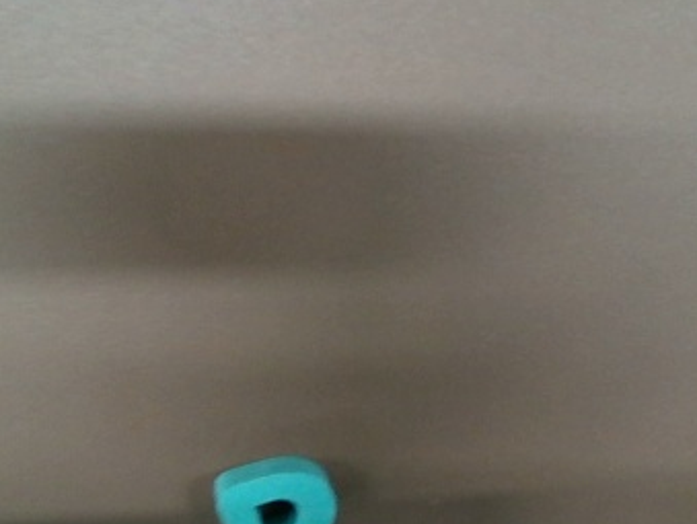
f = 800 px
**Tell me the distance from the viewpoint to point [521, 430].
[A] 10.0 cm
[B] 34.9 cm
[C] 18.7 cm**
C

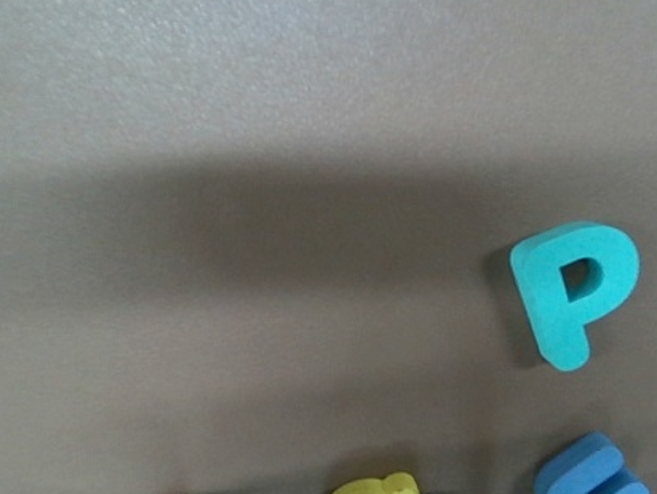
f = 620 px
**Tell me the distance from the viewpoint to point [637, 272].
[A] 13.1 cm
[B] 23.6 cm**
A

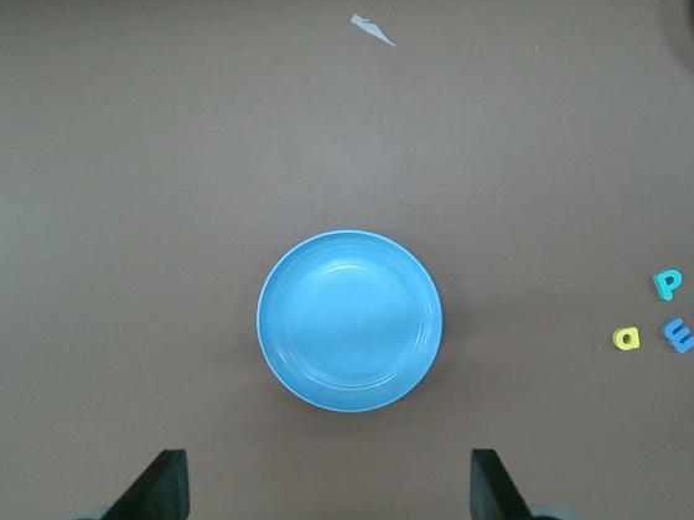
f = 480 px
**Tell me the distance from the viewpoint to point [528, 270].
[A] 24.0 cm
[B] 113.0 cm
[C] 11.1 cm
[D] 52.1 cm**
D

